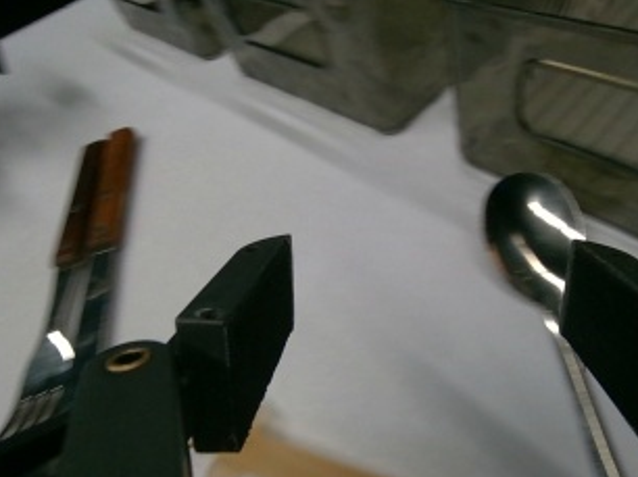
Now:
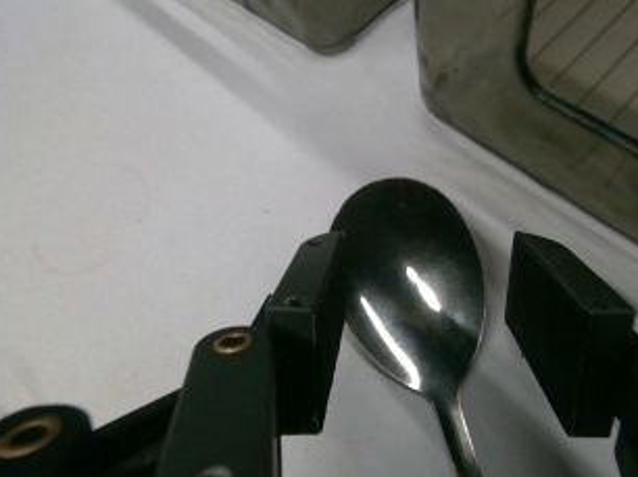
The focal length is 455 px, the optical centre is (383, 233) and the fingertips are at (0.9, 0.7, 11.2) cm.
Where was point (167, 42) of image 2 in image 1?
[278, 135]
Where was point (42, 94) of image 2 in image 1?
[194, 173]
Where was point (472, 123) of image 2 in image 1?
[495, 164]
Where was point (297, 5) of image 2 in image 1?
[372, 103]
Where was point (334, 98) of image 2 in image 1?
[398, 160]
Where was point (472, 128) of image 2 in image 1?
[495, 167]
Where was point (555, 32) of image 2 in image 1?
[542, 107]
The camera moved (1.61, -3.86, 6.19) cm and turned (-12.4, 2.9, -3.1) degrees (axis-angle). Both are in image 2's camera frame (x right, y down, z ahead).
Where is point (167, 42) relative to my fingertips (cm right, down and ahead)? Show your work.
In image 1: (278, 135)
Lens distortion: small
Without the rotation = (278, 135) rotated by (12.4, -2.9, 3.1) degrees = (253, 16)
Parallax in x = 253 - 167 = 86 px
Pixels from centre = 253 - 383 = -130 px
Depth = (focal length · move right - pixels from centre · move ahead) / parallax = (455 · 1.61 - (-130) · 6.19) / 86 = (732.55 - (-804.7)) / 86 = 1537.25 / 86 = 17.9 cm
Right of the camera = (x - centre x) · depth / focal length = (167 - 383) · 17.9 / 455 = -8.5 cm
Down from the camera = (y - centre y) · depth / focal length = (42 - 233) · 17.9 / 455 = -7.5 cm
From the fingertips = (right, down, depth) - fingertips = (-8.5, -7.5, 17.9) - (0.9, 0.7, 11.2) = (-9.4, -8.2, 6.7) cm
Is that point where the fingertips would close? no
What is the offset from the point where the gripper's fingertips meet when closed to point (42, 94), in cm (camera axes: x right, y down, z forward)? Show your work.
In image 1: (194, 173)
Lens distortion: small
Without the rotation = (194, 173) rotated by (12.4, -2.9, 3.1) degrees = (161, 54)
Parallax in x = 161 - 42 = 119 px
Pixels from centre = 161 - 383 = -222 px
Depth = (focal length · move right - pixels from centre · move ahead) / parallax = (455 · 1.61 - (-222) · 6.19) / 119 = (732.55 - (-1374.18)) / 119 = 2106.73 / 119 = 17.7 cm
Right of the camera = (x - centre x) · depth / focal length = (42 - 383) · 17.7 / 455 = -13.3 cm
Down from the camera = (y - centre y) · depth / focal length = (94 - 233) · 17.7 / 455 = -5.4 cm
From the fingertips = (right, down, depth) - fingertips = (-13.3, -5.4, 17.7) - (0.9, 0.7, 11.2) = (-14.2, -6.1, 6.5) cm
Is that point where the fingertips would close? no
